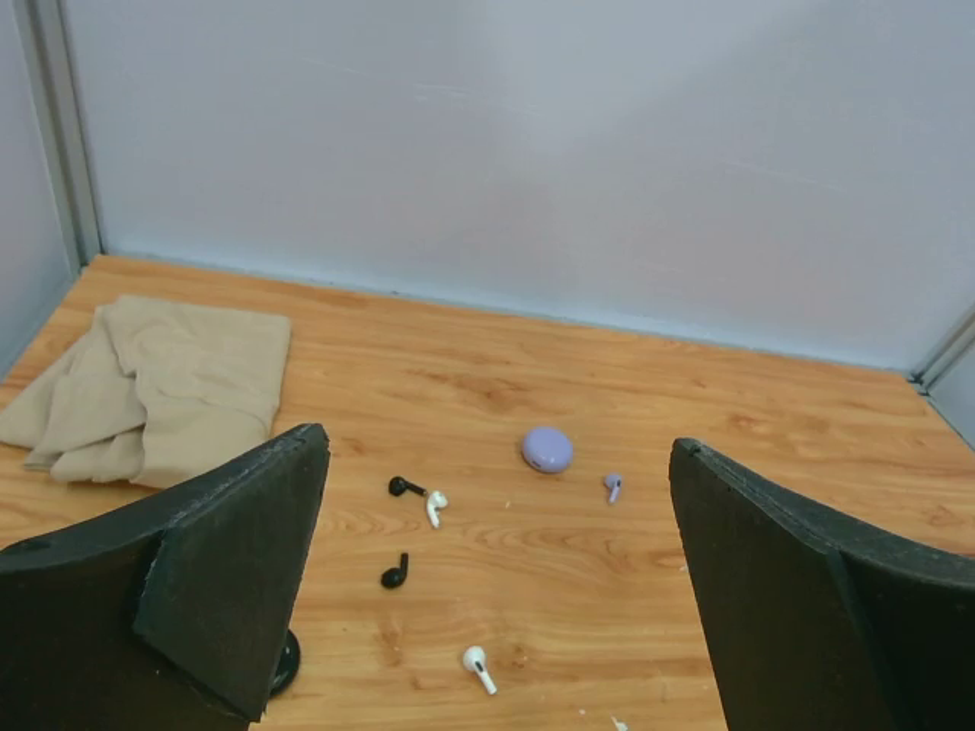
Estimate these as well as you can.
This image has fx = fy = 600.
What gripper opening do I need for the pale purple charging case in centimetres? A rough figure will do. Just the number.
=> 5
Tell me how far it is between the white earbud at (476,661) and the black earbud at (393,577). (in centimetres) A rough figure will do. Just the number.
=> 8
